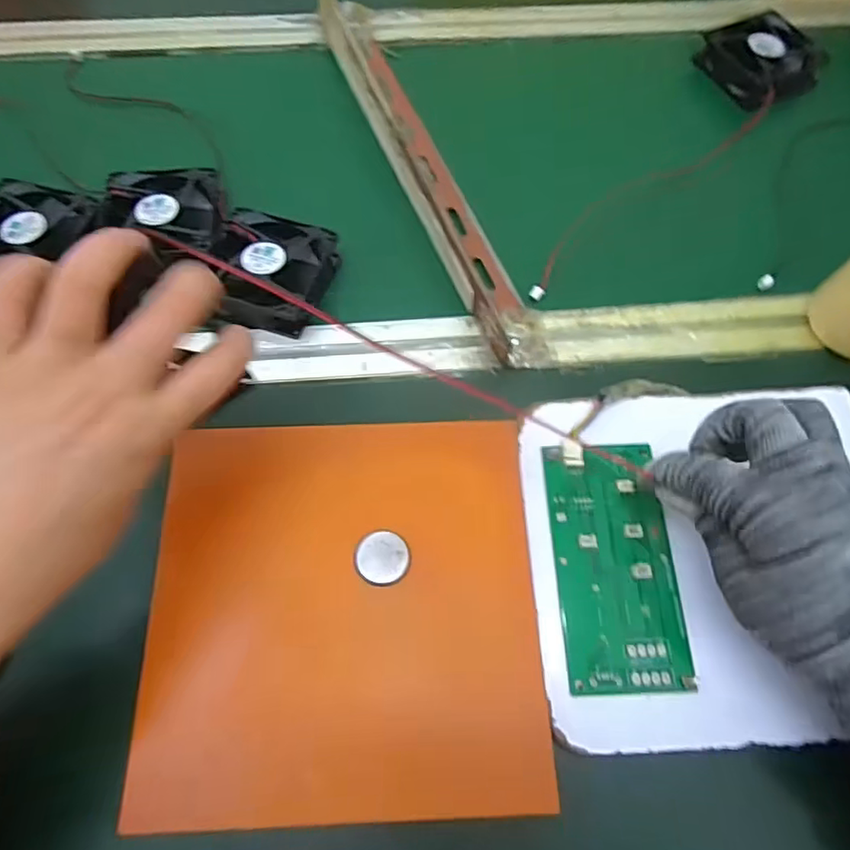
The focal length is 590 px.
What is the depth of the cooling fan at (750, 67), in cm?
51.6
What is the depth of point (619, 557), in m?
0.321
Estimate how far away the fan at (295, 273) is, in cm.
41.2
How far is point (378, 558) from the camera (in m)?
0.319
